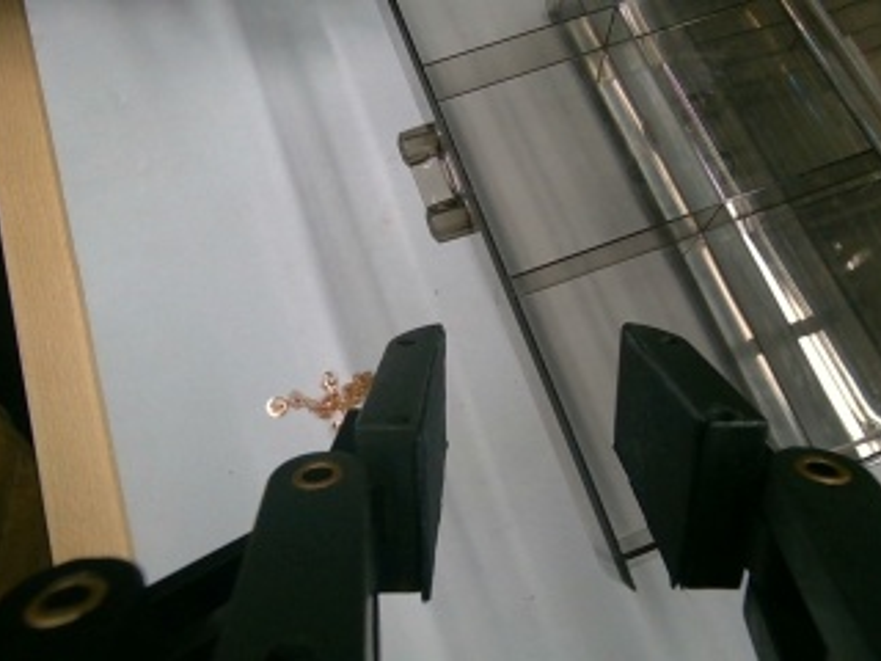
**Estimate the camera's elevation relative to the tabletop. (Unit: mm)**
222

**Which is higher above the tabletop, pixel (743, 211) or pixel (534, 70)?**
pixel (743, 211)

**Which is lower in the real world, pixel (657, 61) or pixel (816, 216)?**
pixel (657, 61)

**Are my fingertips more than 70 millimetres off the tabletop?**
Yep

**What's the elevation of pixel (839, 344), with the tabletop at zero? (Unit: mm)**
58

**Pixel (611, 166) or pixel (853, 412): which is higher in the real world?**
pixel (853, 412)

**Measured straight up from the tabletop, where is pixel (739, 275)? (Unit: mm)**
32

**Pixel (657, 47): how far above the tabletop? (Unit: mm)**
52

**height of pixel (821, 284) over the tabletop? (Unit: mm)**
62

